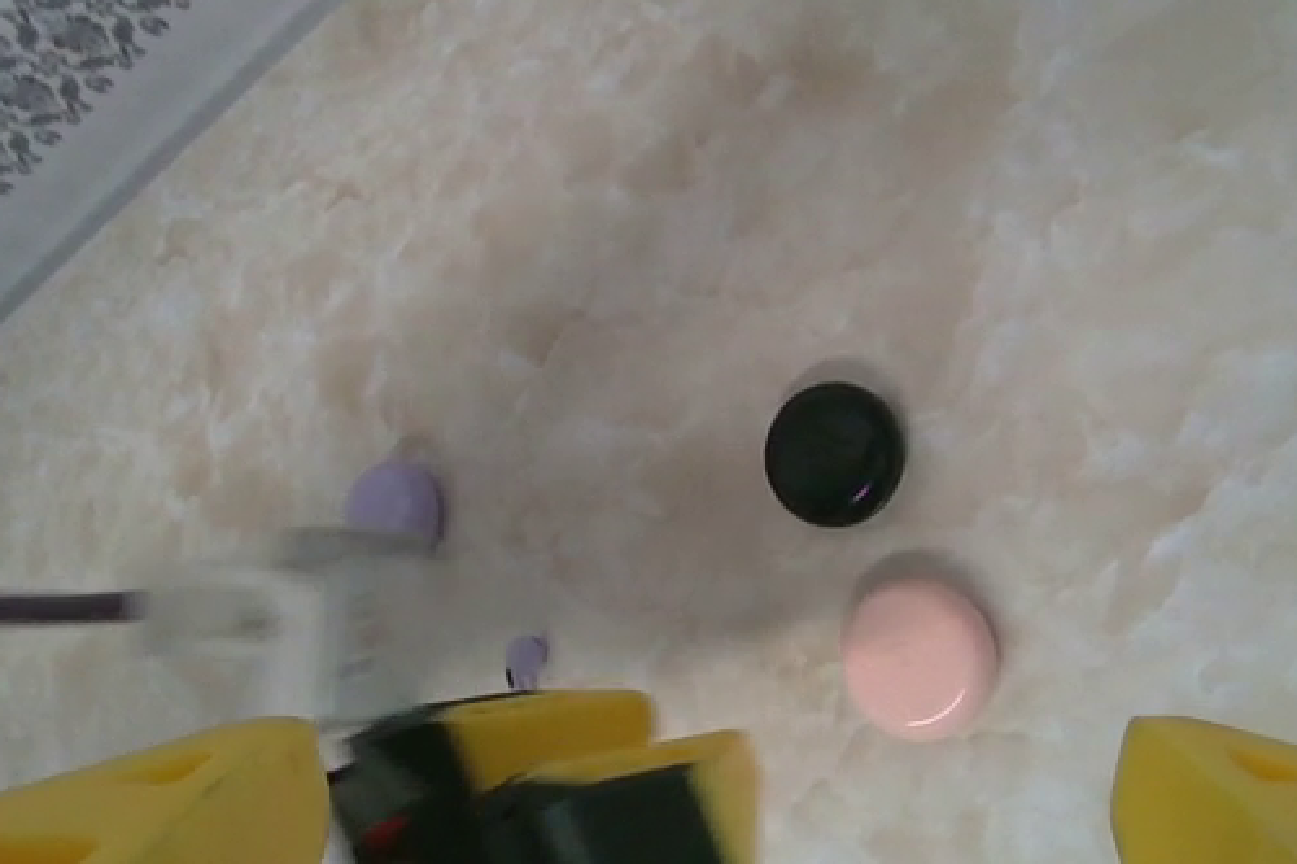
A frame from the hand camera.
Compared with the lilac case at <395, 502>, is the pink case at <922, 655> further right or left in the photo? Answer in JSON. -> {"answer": "right"}
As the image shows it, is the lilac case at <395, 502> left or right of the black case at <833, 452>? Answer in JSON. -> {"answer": "left"}
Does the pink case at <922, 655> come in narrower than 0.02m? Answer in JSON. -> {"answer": false}
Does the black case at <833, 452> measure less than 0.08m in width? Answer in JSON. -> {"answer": true}
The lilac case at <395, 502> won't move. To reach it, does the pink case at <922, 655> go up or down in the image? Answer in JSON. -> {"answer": "up"}
